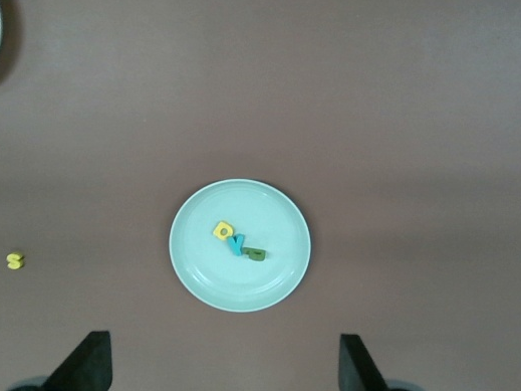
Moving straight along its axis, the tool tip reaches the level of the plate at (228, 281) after 40.9 cm.
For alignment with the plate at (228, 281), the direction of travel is left.
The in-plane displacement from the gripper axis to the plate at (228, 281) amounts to 2.4 cm left and 11.0 cm down.
